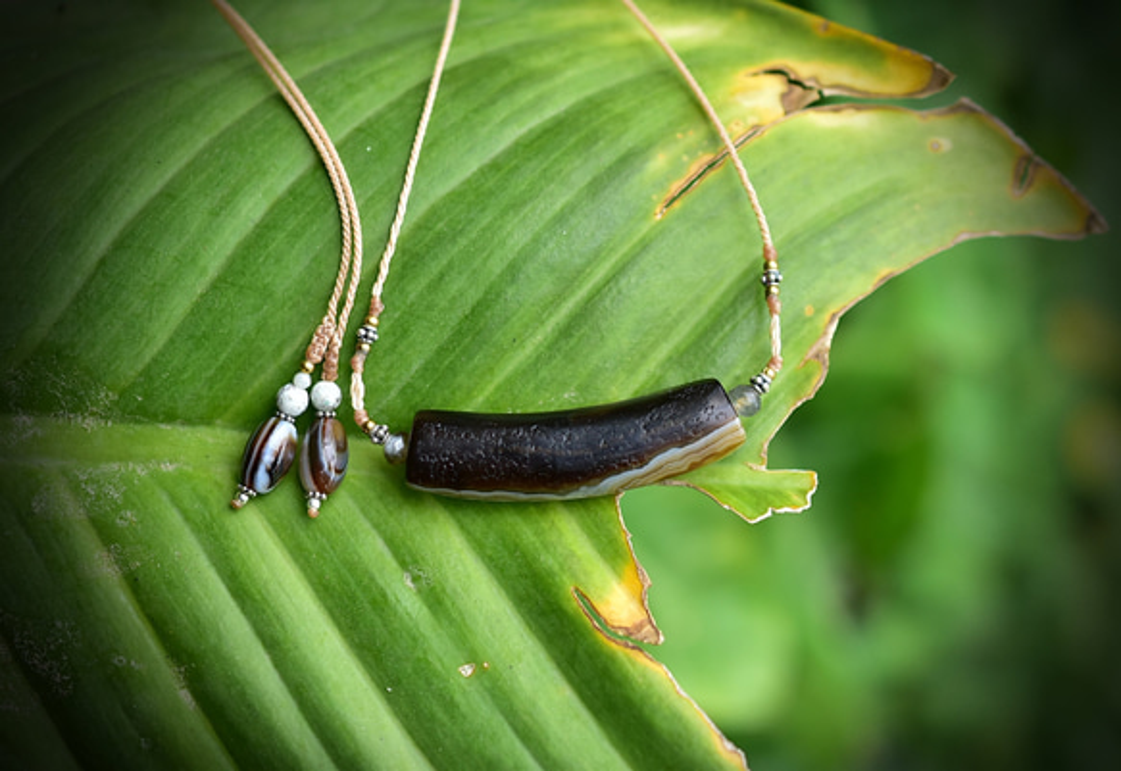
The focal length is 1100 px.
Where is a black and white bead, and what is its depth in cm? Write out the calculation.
Pixel: (274, 443)
Opposite edges: (239, 508), (306, 373)
Apparent size = sqrt((306 - 239)**2 + (508 - 373)**2) = 151 px
Actual size ~ 2.6 cm
Distance = focal length * actual size / apparent size = 1100 * 2.6 / 151 = 18.9 cm
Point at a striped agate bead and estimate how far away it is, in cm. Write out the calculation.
Pixel: (572, 445)
Opposite edges: (406, 464), (741, 425)
Apparent size = sqrt((741 - 406)**2 + (464 - 425)**2) = 337 px
Actual size ~ 6.0 cm
Distance = focal length * actual size / apparent size = 1100 * 6.0 / 337 = 19.6 cm
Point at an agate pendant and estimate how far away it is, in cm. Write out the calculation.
Pixel: (323, 460)
Opposite edges: (314, 516), (329, 416)
Apparent size = sqrt((329 - 314)**2 + (516 - 416)**2) = 101 px
Actual size ~ 1.8 cm
Distance = focal length * actual size / apparent size = 1100 * 1.8 / 101 = 19.6 cm
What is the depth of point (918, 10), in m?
0.258
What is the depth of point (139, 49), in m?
0.201
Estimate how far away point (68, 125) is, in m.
0.190
